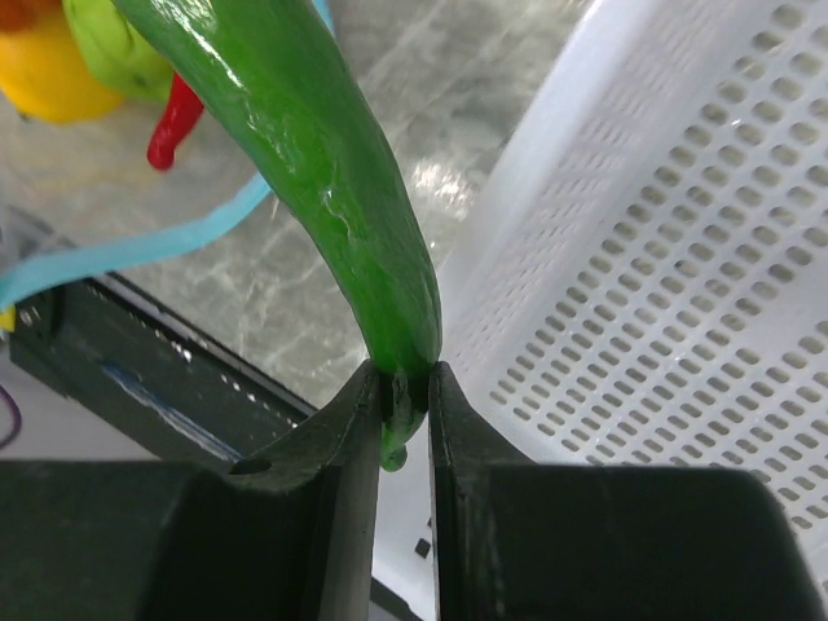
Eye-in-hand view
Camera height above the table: 0.250 m
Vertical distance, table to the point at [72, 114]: 0.051 m
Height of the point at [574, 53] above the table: 0.107 m
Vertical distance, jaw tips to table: 0.129 m
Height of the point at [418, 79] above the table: 0.000 m
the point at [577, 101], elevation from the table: 0.105 m
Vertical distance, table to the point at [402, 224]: 0.145 m
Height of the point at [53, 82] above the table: 0.063 m
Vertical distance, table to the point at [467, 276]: 0.104 m
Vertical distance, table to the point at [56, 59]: 0.065 m
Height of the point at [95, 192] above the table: 0.000 m
